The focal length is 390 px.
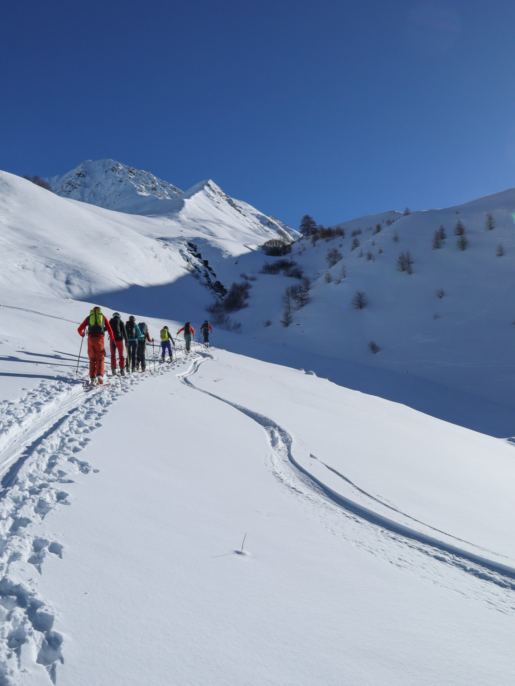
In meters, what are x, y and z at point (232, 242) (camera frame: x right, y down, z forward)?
(-4.05, -16.10, 61.25)

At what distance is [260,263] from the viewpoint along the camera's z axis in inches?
2092

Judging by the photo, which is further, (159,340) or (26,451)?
(159,340)

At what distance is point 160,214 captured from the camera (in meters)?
76.8

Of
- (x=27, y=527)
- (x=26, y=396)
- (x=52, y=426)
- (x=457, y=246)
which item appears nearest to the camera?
(x=27, y=527)

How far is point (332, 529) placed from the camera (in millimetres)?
3174

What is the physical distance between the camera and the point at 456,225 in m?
31.5

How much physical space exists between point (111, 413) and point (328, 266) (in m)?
40.8

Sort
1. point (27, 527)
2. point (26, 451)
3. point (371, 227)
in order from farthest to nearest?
point (371, 227), point (26, 451), point (27, 527)

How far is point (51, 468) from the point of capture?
3.73 meters

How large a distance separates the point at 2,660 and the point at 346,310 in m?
27.5

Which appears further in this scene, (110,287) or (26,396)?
(110,287)

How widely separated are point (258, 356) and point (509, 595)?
17.5m

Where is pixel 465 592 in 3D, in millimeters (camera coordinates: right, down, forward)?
(1346, 1611, 2580)

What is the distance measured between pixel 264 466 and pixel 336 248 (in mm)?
45954

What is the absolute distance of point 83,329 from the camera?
9000 mm

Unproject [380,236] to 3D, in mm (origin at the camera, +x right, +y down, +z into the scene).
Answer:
(11500, -10126, 36466)

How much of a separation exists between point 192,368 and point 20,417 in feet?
22.9

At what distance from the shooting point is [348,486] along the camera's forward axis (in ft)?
13.4

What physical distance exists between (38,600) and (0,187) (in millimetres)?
42302

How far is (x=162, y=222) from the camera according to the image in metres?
64.9

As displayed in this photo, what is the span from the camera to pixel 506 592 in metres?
2.64

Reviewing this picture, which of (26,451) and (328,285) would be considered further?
(328,285)
